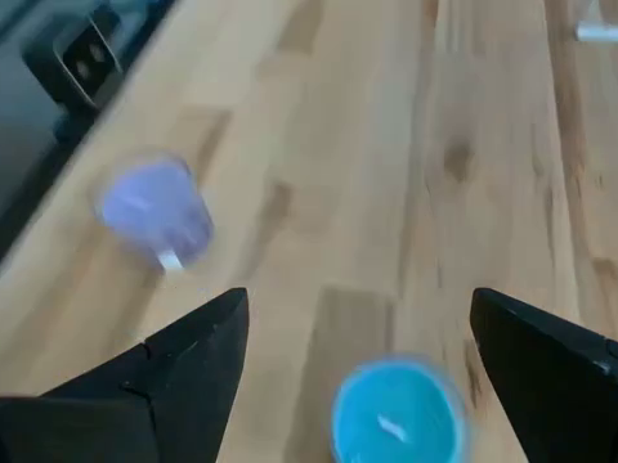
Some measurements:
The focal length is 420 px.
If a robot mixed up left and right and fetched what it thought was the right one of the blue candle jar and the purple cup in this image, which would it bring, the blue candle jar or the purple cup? The purple cup.
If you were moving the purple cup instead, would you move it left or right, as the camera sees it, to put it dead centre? Right.
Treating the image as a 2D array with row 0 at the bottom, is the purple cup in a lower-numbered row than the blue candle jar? No.
